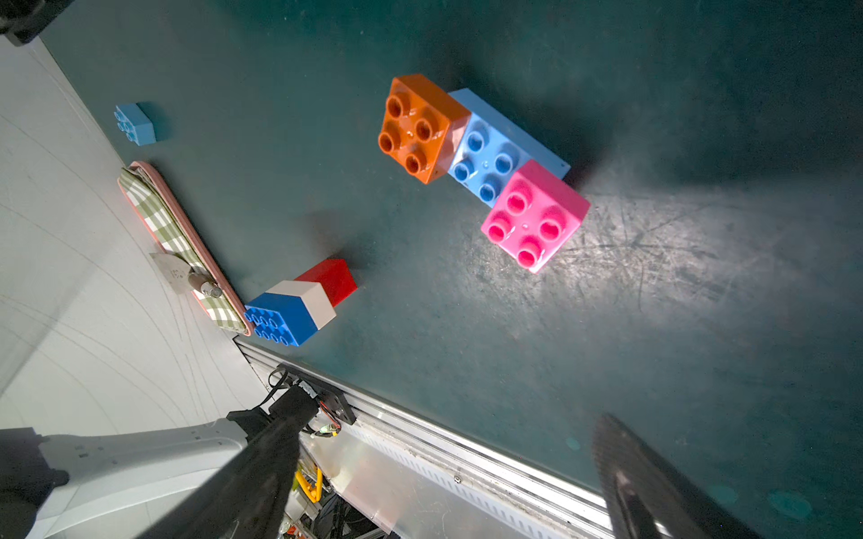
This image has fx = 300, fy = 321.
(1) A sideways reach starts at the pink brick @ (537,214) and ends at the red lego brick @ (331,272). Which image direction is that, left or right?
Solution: Left
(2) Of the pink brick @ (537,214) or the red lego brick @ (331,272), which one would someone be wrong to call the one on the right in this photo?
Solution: The red lego brick
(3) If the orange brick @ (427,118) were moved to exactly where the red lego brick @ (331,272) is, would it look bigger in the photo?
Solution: No
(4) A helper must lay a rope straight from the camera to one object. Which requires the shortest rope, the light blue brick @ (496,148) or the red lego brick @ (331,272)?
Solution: The light blue brick
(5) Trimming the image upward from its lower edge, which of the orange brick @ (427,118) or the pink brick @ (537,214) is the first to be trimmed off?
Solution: The pink brick
